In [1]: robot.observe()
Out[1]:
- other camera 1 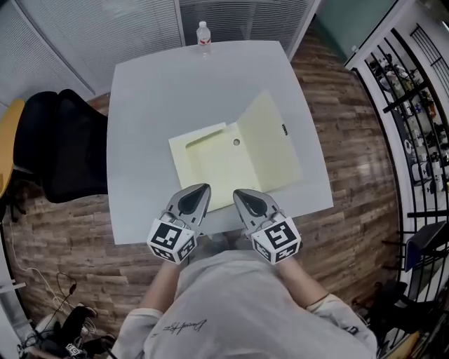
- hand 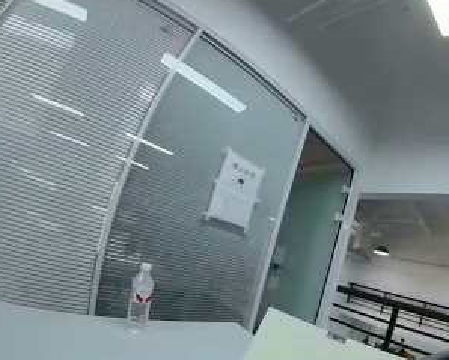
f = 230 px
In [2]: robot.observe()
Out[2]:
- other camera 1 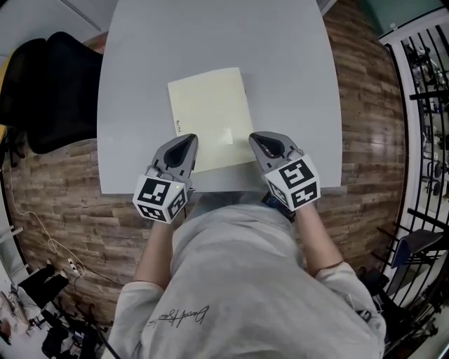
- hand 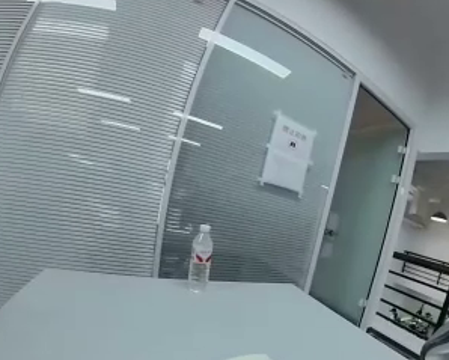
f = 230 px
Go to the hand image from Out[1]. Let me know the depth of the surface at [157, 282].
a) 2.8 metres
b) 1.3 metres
b
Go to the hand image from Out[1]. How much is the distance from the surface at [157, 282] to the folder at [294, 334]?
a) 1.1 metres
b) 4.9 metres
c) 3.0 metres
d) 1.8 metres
a
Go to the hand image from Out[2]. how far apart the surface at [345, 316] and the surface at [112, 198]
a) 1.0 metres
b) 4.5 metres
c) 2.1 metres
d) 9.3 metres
c
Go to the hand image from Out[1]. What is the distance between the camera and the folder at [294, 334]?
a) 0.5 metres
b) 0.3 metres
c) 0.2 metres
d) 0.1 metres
b
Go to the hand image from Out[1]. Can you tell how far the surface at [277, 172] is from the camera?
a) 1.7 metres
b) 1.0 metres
a
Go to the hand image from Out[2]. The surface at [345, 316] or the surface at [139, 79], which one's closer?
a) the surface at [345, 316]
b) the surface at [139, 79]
b
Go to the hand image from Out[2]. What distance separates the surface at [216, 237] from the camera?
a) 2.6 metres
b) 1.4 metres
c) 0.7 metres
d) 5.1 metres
b
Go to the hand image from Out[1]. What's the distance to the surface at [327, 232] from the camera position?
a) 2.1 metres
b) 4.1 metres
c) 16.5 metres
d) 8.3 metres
a
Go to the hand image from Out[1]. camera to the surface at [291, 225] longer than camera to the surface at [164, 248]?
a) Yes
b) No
a
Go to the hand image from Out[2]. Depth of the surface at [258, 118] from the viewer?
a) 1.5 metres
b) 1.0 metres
a
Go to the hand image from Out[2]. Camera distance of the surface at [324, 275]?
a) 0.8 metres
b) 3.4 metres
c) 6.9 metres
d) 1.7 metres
d
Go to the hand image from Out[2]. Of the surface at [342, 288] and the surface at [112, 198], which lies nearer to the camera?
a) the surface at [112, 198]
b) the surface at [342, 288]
a
